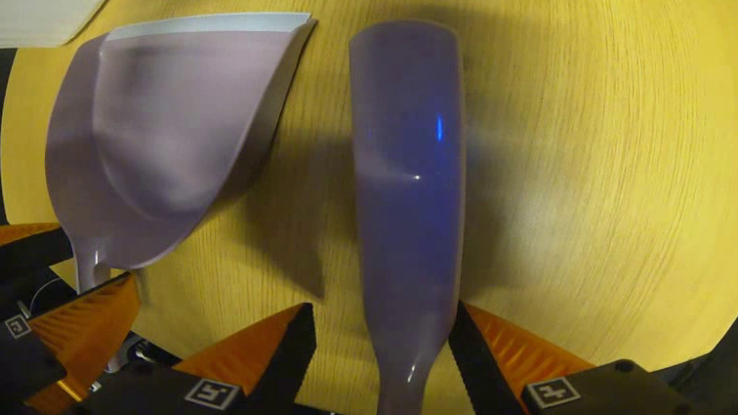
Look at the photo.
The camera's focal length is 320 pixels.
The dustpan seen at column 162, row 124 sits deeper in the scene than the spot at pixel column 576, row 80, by 4.6 cm.
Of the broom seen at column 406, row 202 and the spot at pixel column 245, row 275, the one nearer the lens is the broom seen at column 406, row 202.
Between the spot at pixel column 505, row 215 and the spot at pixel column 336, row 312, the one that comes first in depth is the spot at pixel column 505, row 215.
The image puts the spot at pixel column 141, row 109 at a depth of 16.1 cm.
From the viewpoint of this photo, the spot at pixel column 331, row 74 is 13.7 cm away.
